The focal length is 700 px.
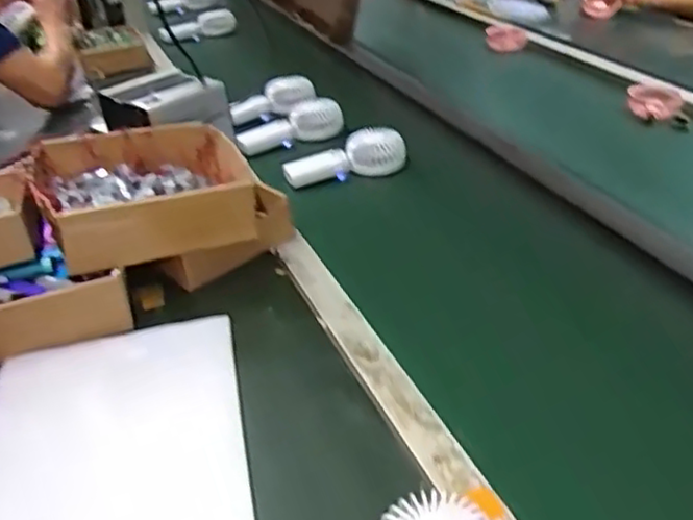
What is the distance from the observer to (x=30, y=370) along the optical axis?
692 millimetres

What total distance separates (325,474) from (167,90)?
580 mm

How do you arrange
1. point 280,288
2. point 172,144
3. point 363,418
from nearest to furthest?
point 363,418, point 280,288, point 172,144

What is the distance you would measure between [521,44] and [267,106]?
1.957 feet

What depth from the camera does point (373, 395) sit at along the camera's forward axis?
64.1cm

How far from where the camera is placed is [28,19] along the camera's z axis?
1402 mm

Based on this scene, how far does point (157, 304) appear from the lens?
0.770 m

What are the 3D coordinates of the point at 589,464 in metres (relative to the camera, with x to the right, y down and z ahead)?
(0.234, 0.197, 0.673)

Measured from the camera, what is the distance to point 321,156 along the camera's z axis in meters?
1.023

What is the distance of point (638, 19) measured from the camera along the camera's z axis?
162.6 centimetres

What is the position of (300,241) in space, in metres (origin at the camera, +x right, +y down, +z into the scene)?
(-0.055, -0.023, 0.863)

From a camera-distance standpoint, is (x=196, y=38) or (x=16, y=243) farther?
(x=196, y=38)

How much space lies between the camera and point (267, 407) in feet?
2.090

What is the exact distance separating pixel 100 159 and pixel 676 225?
0.781 meters

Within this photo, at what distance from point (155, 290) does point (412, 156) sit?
433mm

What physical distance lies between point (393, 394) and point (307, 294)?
18.7cm

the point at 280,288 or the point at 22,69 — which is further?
the point at 22,69

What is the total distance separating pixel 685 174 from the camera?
104.5 cm

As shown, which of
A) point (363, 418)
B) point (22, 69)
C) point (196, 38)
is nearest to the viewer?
point (363, 418)

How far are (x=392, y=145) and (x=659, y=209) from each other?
16.23 inches

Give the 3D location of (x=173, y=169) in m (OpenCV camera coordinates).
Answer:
(-0.210, -0.111, 0.864)

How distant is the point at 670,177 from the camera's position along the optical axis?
1.058 metres

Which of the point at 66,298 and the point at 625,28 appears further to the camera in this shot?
the point at 625,28
